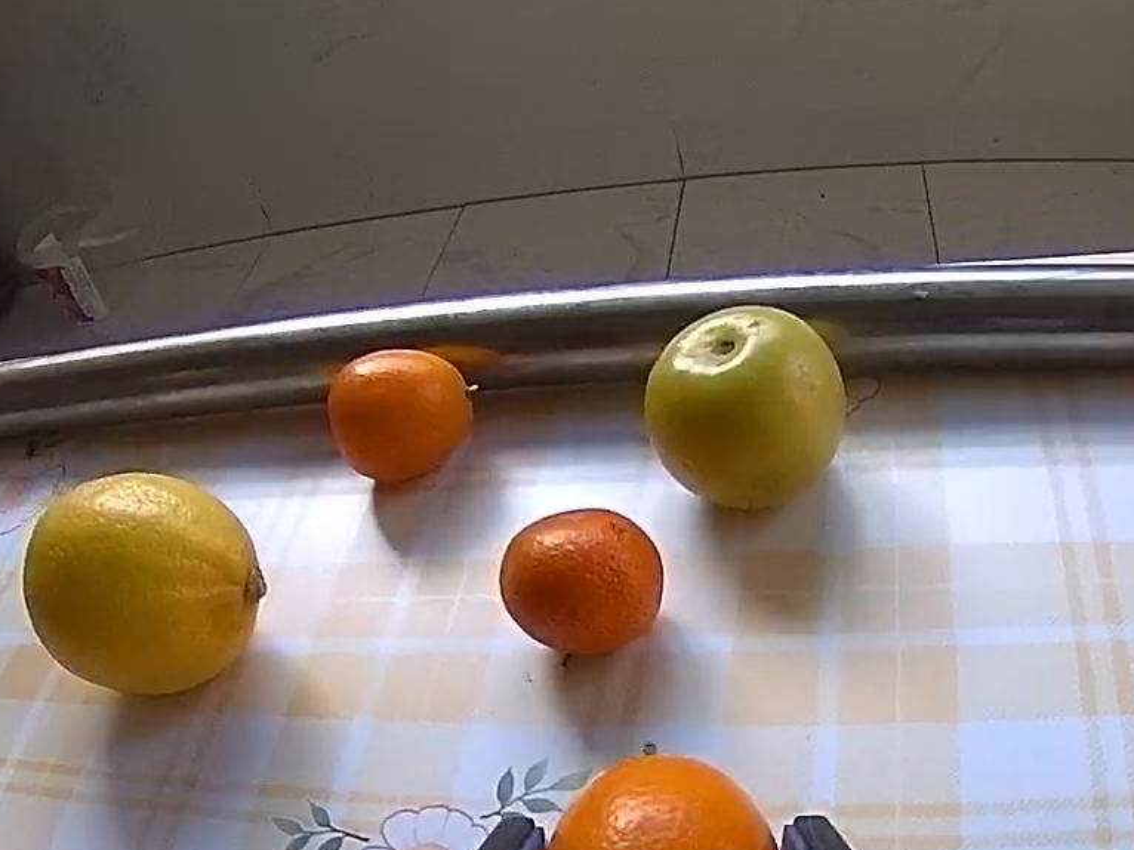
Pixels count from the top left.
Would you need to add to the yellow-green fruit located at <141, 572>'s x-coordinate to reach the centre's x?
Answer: yes
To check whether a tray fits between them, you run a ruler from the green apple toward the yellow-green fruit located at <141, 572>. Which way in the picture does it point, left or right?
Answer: left
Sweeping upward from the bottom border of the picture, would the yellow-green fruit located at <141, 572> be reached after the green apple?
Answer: no
